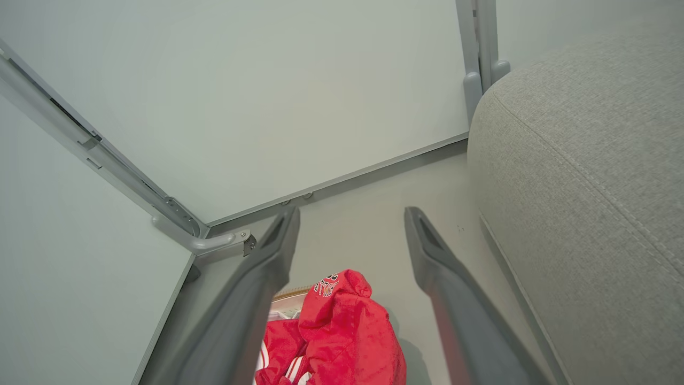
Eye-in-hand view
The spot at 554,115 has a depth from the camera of 0.275 meters.
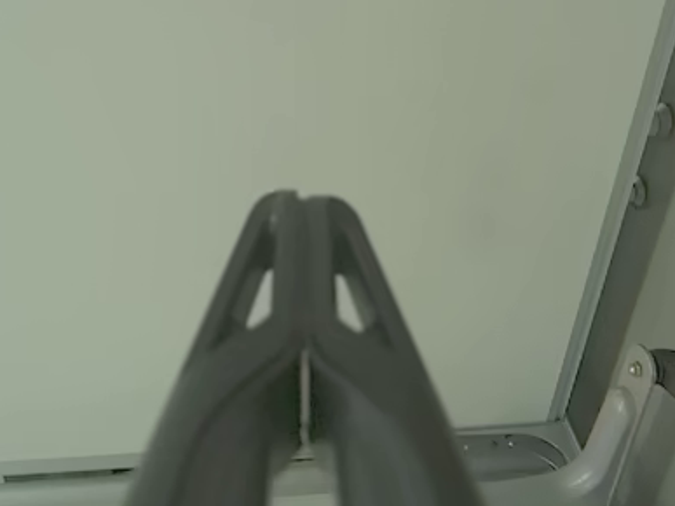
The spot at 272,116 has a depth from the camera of 0.788 meters.
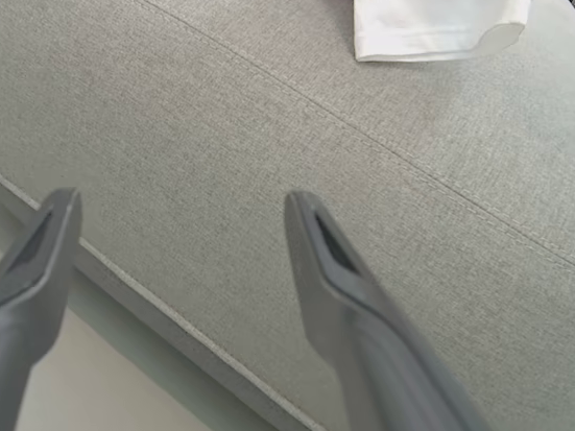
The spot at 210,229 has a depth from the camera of 0.374 meters.
